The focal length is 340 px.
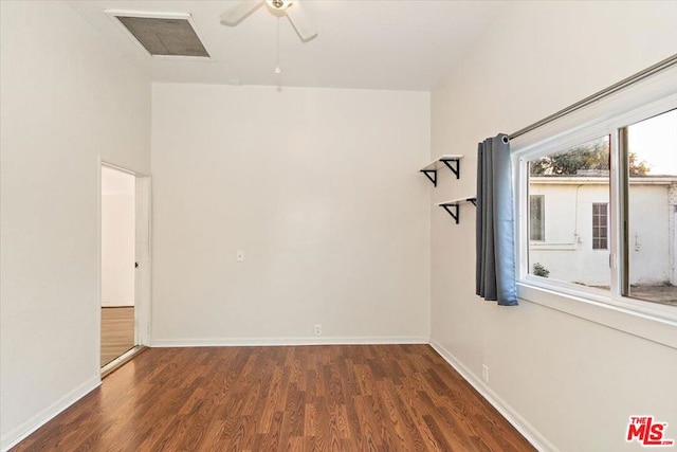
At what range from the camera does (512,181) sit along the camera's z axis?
8.01ft

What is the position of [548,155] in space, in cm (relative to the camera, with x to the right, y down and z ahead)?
(142, -48, 231)

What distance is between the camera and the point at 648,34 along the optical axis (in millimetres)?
1443

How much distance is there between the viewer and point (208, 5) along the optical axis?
8.48 feet

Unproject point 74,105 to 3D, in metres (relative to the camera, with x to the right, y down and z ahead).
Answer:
(-2.10, -0.96, 2.72)

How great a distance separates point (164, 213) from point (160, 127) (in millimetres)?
1003

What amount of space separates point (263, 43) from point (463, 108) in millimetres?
1976

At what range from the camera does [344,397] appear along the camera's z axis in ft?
9.09

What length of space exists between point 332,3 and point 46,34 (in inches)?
81.1

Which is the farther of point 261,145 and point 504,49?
point 261,145

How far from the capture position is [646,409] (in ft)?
4.74

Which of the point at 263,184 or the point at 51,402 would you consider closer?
the point at 51,402

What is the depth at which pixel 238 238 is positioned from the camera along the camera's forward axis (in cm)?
405

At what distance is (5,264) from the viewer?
2.09 metres

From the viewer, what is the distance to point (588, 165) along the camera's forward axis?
6.47 feet

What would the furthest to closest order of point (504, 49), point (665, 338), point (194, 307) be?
point (194, 307)
point (504, 49)
point (665, 338)

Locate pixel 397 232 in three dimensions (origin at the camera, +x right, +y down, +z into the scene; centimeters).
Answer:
(72, 8, 418)

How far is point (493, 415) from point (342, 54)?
3338 mm

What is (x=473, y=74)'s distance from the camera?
3102 mm

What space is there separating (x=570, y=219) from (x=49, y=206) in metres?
3.52

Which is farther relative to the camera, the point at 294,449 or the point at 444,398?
the point at 444,398

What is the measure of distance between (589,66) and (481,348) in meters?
2.18

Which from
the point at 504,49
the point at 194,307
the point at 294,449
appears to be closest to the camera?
the point at 294,449
